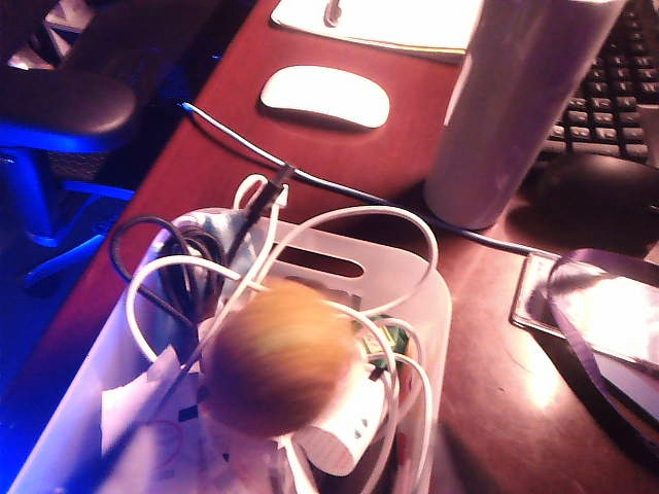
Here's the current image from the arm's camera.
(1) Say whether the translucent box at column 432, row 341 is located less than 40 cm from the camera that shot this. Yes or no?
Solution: Yes.
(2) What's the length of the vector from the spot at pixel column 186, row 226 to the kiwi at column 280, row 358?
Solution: 9.4 cm.
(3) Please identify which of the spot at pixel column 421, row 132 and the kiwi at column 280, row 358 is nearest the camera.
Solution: The kiwi at column 280, row 358.
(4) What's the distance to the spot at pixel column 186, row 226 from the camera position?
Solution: 23.6 cm.
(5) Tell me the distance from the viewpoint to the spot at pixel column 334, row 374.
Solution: 18.5 cm.
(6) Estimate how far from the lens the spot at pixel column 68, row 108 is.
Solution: 39.3 cm.
